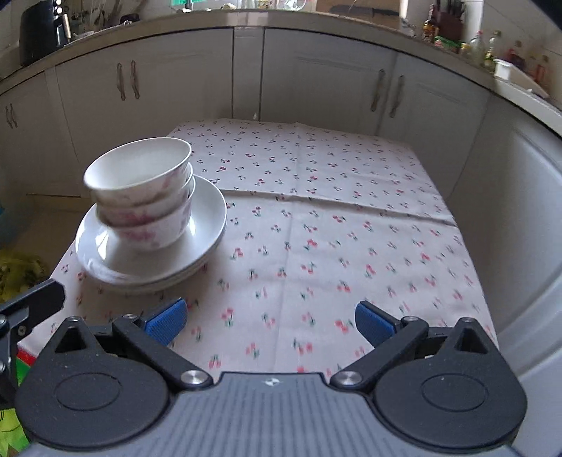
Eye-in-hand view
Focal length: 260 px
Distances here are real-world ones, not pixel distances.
- Can you estimate how far the spot at pixel (359, 436) is from the spot at pixel (252, 96)?
- 83.3 cm
- Can you estimate how far the spot at pixel (454, 185) is from the spot at pixel (344, 174)?
- 71.0 cm
- Can you estimate how far the spot at pixel (140, 209) is from the spot at pixel (74, 147)?
- 108.1 cm
- In this picture, how far from the camera is the spot at pixel (359, 436)?
- 3.4 cm
